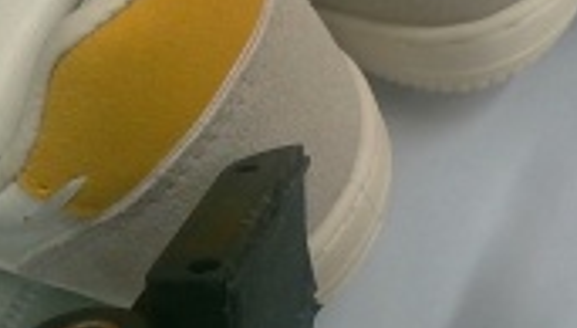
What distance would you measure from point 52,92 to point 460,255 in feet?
0.291

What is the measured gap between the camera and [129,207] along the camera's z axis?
0.111 m

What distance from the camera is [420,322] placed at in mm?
151

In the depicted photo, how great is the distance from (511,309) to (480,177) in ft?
0.101

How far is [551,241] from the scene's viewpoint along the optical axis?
0.152 meters

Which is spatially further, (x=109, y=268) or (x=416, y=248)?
(x=416, y=248)

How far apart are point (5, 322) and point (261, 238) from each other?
0.107m

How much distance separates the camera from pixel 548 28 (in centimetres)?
14.3

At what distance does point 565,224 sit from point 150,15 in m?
0.098

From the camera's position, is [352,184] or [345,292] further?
[345,292]

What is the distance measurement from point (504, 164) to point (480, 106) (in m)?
0.016

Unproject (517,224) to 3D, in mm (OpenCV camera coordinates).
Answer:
(50, 13, 155)

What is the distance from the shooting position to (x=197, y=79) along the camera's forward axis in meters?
0.109

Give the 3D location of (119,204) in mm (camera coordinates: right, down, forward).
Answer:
(-24, 6, 113)

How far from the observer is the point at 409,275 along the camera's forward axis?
15.5cm

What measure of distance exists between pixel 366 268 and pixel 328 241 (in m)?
0.036

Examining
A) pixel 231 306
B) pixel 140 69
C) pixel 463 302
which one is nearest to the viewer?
pixel 231 306

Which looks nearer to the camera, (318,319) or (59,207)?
(59,207)

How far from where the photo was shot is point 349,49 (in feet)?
0.521

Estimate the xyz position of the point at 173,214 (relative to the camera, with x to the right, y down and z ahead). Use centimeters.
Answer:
(-1.5, 0.7, 10.2)

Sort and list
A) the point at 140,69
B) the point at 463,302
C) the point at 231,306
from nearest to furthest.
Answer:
the point at 231,306 → the point at 140,69 → the point at 463,302

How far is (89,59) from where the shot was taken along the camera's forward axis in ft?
0.350

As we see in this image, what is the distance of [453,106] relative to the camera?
170 mm
